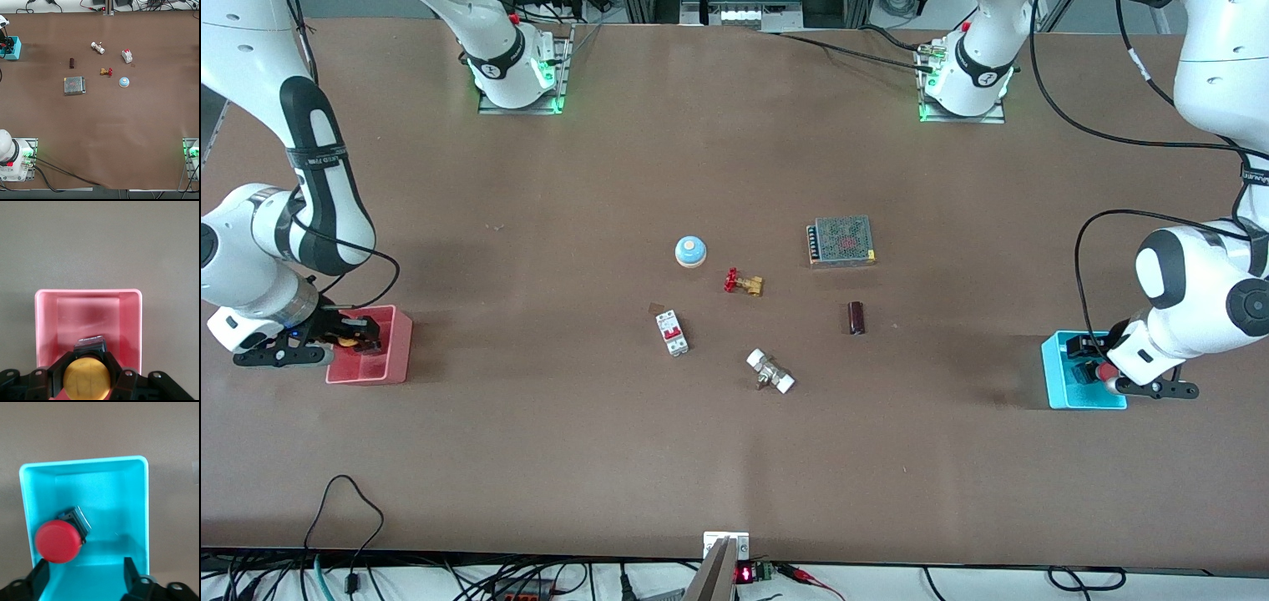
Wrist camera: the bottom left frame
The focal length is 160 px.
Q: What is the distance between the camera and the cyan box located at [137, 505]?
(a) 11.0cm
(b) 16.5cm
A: b
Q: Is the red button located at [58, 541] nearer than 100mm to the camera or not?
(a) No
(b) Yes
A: a
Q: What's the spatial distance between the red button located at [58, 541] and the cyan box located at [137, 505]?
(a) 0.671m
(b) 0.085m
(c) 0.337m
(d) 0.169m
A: b
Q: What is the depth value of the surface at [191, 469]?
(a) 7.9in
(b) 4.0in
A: a
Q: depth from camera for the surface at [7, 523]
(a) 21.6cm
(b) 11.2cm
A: a
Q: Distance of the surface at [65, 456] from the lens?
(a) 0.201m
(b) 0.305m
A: a
